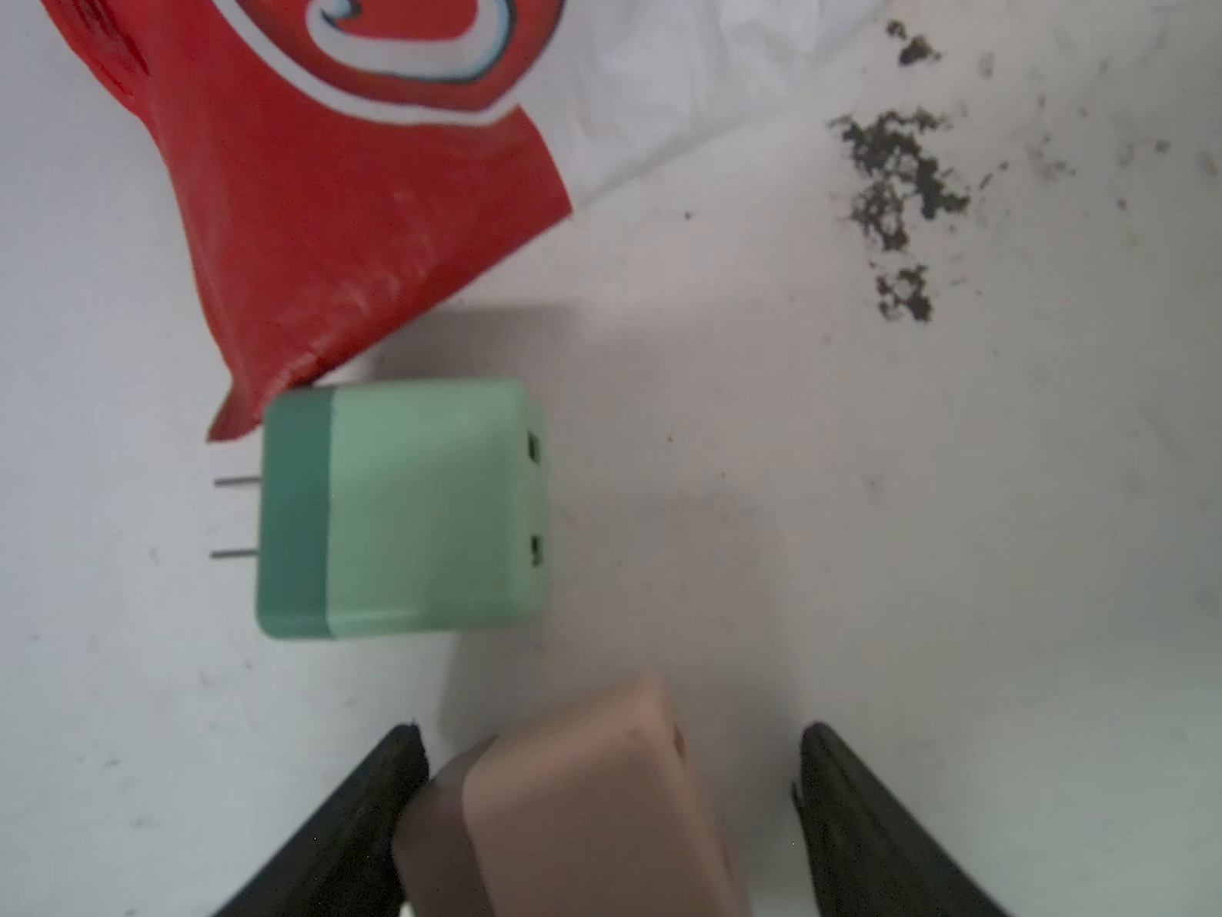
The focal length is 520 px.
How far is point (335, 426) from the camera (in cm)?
8.9
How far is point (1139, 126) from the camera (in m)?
0.111
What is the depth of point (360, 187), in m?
0.094
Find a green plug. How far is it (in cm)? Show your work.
Location: (400, 509)
Edge pixels: (396, 381), (403, 633)
Apparent span = √((403 - 396)² + (633 - 381)²) = 252 px
True span ≈ 4.0 cm
Depth = focal length · true span / apparent span = 520 · 4.0 / 252 = 8.3 cm
